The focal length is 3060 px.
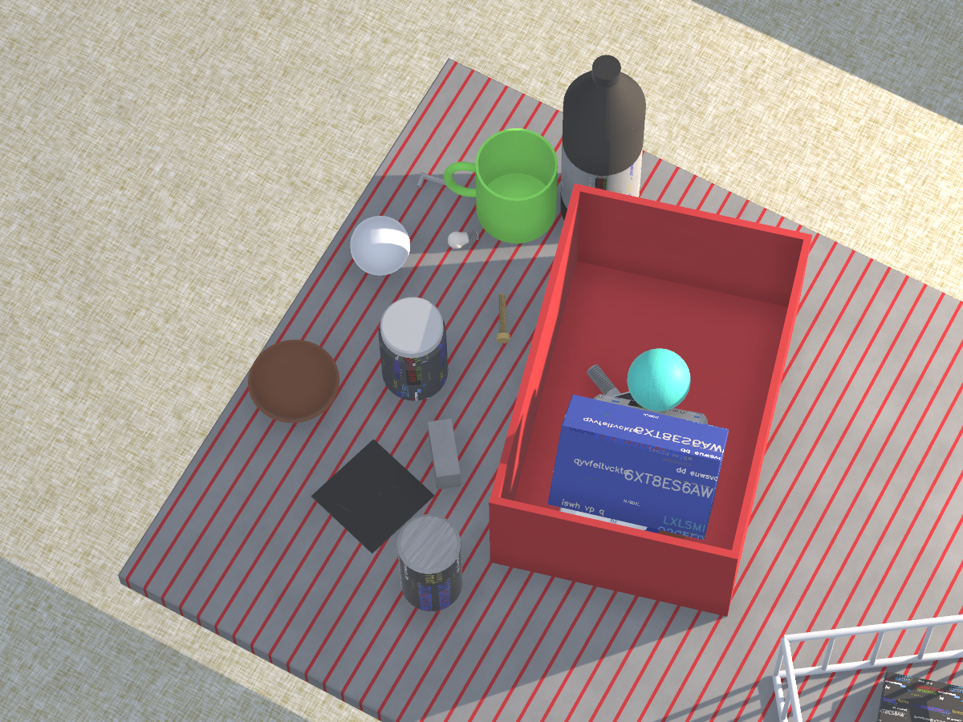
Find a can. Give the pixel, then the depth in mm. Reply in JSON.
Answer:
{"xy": [430, 562], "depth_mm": 3155}

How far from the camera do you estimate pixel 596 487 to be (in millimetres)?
3160

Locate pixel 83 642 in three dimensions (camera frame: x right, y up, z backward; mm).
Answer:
(-512, -362, -3936)

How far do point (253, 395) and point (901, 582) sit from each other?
2.394 feet

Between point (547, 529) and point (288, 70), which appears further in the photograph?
point (288, 70)

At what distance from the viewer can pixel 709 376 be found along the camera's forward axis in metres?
3.37

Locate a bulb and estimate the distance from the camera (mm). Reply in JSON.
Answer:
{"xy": [461, 238], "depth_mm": 3429}

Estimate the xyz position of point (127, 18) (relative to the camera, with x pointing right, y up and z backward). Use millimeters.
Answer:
(-499, 483, -4326)

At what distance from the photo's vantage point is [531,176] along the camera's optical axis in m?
3.48

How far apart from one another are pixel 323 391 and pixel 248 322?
776 millimetres

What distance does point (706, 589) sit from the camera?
319.9 cm

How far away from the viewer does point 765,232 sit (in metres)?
3.26

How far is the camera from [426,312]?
10.736ft

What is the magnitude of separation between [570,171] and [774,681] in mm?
594

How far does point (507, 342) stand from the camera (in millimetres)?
3394

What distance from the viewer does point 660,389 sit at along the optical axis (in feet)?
10.52

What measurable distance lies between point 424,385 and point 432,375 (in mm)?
19

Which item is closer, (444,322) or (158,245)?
(444,322)
